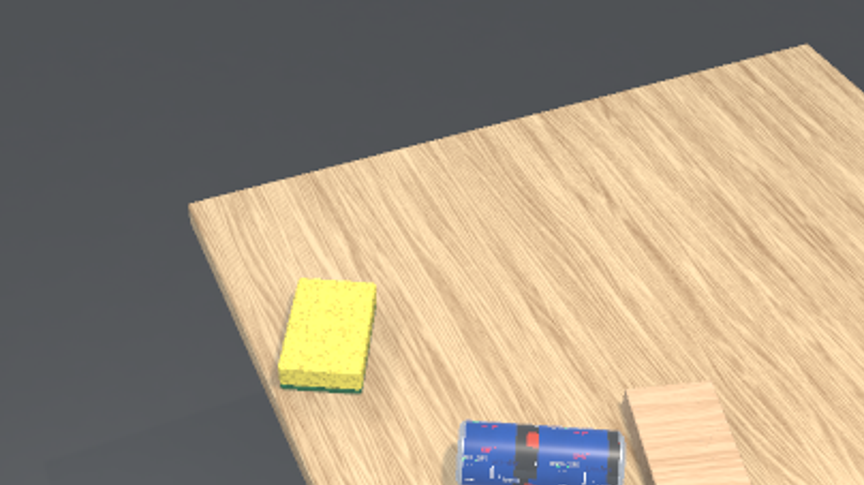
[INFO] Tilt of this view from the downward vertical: 46 degrees
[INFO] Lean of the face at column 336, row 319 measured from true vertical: 90 degrees
